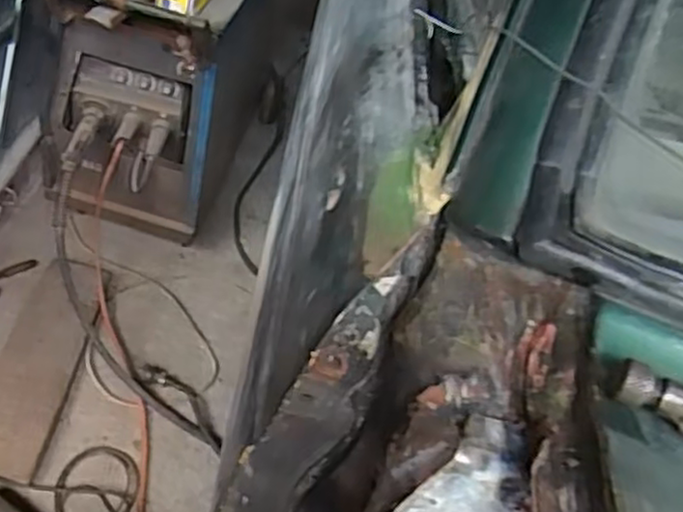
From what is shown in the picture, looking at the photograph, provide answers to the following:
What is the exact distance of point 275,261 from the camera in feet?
1.720

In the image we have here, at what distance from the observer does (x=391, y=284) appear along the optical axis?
394 millimetres

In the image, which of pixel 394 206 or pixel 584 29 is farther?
pixel 394 206

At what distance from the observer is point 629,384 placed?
30.3cm

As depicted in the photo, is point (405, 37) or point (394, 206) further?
point (405, 37)

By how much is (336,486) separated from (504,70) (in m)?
0.264

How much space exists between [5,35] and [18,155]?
28.8 cm

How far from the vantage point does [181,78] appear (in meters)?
1.315

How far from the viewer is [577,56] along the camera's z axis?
359mm

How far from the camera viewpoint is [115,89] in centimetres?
138.5

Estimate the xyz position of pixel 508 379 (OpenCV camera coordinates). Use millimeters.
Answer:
(71, 53, 345)

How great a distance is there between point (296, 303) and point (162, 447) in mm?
1058

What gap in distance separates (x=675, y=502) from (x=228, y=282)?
140.4cm

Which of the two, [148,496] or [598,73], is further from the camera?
[148,496]

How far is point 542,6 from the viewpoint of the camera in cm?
38.6

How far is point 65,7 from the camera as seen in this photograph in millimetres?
1166

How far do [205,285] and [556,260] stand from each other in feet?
4.498

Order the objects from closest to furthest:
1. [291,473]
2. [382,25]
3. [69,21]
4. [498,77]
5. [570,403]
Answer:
[570,403]
[498,77]
[291,473]
[382,25]
[69,21]

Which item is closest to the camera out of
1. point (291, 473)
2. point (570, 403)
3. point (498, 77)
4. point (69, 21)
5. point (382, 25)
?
point (570, 403)

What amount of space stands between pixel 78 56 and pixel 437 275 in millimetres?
1174

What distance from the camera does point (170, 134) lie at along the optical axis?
142.7 centimetres

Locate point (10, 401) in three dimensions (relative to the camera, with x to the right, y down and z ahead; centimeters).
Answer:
(-65.6, 29.0, 132.2)

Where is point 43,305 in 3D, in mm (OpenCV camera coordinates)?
(-659, 113, 1473)
